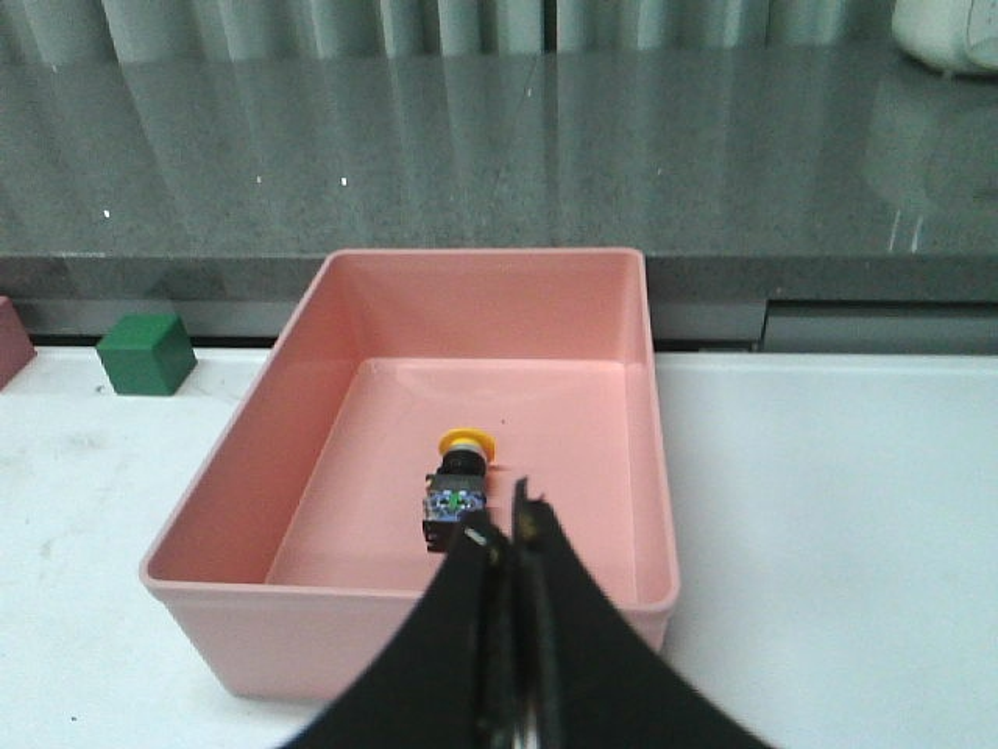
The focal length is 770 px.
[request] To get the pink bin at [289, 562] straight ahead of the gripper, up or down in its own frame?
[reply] It's down.
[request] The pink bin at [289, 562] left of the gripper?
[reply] Yes
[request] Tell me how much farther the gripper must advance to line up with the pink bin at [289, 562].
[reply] Close to 29.4 cm.
